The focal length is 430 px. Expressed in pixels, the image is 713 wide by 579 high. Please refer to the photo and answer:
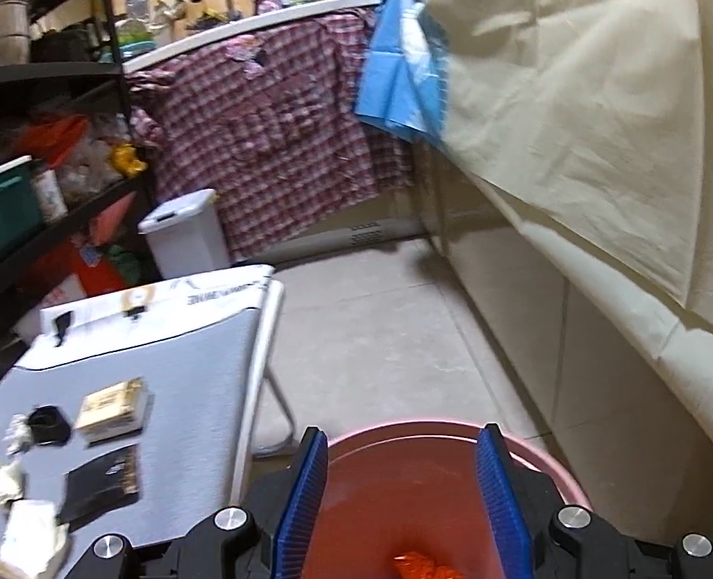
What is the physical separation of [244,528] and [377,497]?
32.8cm

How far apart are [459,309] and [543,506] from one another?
94.9 centimetres

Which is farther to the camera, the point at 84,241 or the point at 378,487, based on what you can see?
the point at 84,241

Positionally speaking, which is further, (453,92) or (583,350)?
(453,92)

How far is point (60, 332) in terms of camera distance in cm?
57.5

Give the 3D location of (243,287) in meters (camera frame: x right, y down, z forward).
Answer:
(-0.150, -0.005, 0.551)

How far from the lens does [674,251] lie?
155 mm

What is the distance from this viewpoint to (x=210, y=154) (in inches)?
48.37

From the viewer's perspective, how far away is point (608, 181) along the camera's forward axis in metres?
0.203

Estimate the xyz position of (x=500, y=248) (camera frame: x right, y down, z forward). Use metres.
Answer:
(0.209, -0.062, 0.599)

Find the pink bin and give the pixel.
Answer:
(568, 484)

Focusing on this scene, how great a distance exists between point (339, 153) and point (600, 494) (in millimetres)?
1130

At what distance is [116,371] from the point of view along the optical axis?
450 millimetres

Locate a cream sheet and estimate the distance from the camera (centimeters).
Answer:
(680, 123), 13.3 centimeters

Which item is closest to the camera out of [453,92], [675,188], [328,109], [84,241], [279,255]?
[675,188]

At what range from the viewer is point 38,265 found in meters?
0.783

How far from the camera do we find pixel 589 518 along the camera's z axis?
64 mm

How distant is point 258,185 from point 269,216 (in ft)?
0.349

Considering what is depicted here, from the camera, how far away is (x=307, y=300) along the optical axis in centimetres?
120.2
